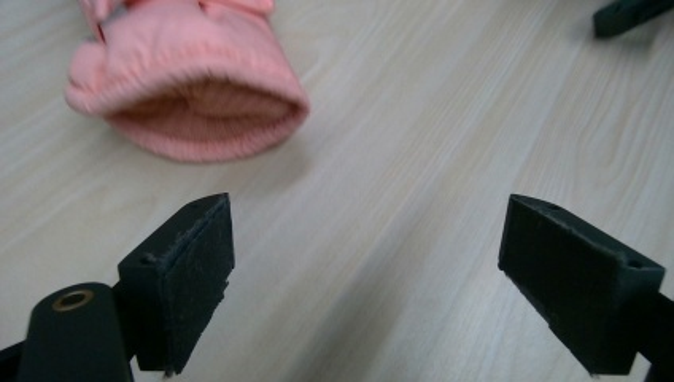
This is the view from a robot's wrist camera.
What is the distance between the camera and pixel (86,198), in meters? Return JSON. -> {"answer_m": 0.149}
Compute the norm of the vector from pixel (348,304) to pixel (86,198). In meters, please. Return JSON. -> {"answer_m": 0.122}
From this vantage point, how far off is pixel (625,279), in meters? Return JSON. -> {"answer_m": 0.060}
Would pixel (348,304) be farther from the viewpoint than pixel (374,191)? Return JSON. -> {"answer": false}
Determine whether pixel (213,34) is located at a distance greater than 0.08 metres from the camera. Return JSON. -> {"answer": true}
